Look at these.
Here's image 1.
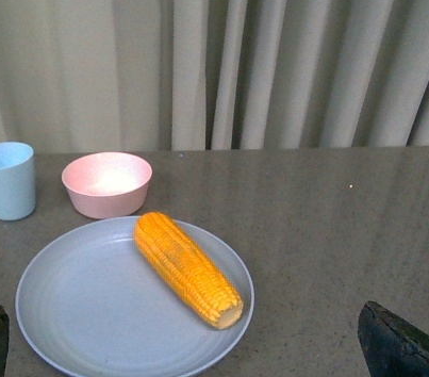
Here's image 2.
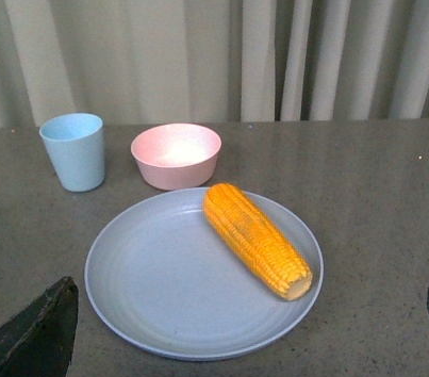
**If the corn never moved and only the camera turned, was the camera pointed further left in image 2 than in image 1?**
yes

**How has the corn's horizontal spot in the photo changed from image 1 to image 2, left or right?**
right

